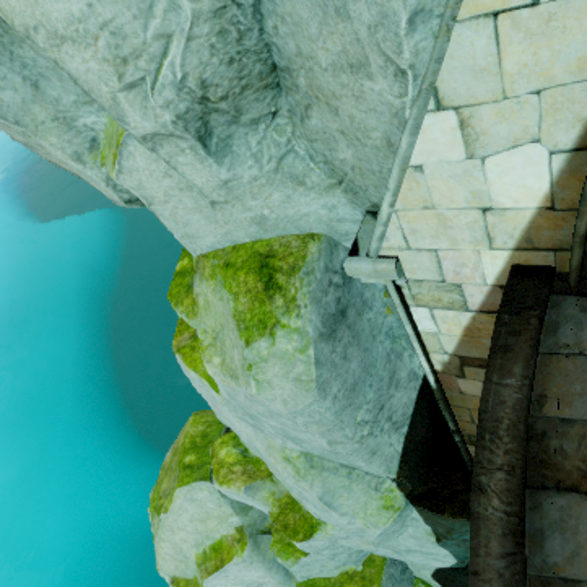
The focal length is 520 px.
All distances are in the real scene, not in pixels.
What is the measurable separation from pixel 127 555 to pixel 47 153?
936 inches

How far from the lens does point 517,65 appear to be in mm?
2723

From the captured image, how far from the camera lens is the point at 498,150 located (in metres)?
3.15

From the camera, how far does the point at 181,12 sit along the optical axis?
10.4 ft

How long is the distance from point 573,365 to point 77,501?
26781mm

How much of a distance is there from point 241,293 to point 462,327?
82.0 inches

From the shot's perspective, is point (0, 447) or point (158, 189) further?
point (0, 447)

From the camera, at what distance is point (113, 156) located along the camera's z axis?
4773 millimetres

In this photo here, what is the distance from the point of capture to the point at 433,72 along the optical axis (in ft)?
9.41

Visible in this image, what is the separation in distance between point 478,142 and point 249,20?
61.6 inches

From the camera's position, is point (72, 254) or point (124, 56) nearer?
point (124, 56)

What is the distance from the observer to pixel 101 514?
24.0 m

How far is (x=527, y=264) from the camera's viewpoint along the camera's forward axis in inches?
151

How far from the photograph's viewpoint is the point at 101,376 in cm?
3324

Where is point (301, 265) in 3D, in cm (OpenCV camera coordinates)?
(5, -25, 506)

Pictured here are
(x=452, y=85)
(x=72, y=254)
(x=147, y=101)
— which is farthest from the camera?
(x=72, y=254)

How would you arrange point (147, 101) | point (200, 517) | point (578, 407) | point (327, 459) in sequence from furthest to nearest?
point (200, 517) > point (327, 459) > point (147, 101) > point (578, 407)

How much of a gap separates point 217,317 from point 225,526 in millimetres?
7278

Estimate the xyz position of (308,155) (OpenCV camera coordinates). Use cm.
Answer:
(9, -114, 451)

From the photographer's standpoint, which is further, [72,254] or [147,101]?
[72,254]

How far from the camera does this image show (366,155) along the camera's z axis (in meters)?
3.83

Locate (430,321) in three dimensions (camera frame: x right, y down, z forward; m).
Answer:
(1.22, 0.27, 4.91)

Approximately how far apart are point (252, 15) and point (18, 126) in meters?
2.59
